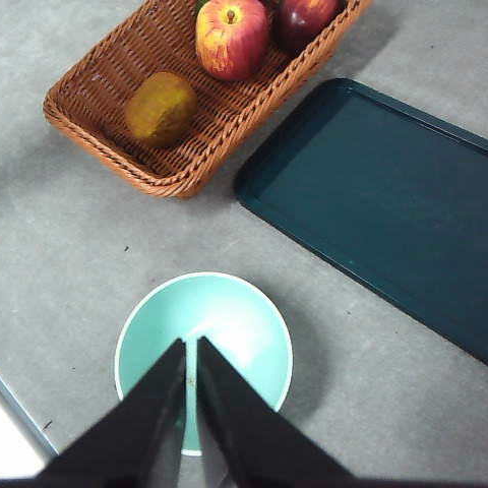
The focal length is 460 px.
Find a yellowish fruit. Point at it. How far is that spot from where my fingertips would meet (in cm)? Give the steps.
Where the fingertips would meet: at (192, 352), depth ~ 12.3 cm
Yellowish fruit: at (160, 109), depth ~ 40.8 cm
Forward = object depth - fingertip depth = 40.8 - 12.3 = 28.5 cm
Right of the fingertips ~ -2.7 cm
Down from the fingertips ~ -14.8 cm
Distance = sqrt(forward**2 + right**2 + down**2) = sqrt(28.5**2 + (-2.7)**2 + (-14.8)**2) = 32.2 cm
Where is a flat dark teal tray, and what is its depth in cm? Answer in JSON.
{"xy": [384, 202], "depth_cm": 37.8}
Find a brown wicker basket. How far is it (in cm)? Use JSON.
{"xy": [99, 76], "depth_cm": 46.6}
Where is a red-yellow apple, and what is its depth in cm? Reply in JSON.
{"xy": [232, 40], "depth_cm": 40.9}
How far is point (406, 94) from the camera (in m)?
0.425
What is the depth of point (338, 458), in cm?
30.9
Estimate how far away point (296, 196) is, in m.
0.400
